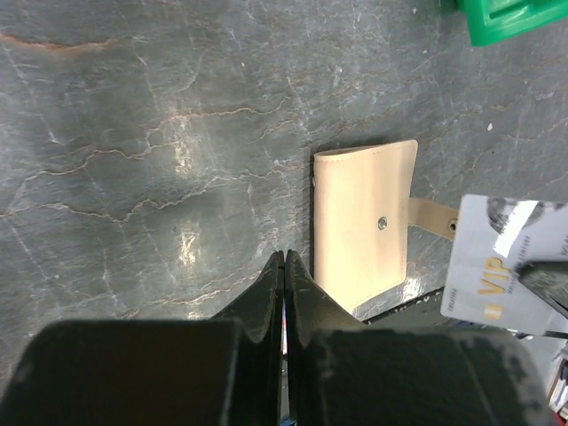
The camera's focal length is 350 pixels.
From the camera's viewpoint, is the credit card at (497, 262) closer in than the card holder at (359, 226)?
A. No B. Yes

B

distance from the credit card at (497, 262) to the card holder at (359, 226)?
A. 0.08 m B. 0.04 m C. 0.01 m D. 0.02 m

A

How much distance separates the camera from the point at (130, 188)?
A. 0.07 m B. 0.15 m

B

How far does the camera sit from the point at (461, 35)?
A. 0.06 m B. 0.09 m C. 0.23 m D. 0.15 m

C

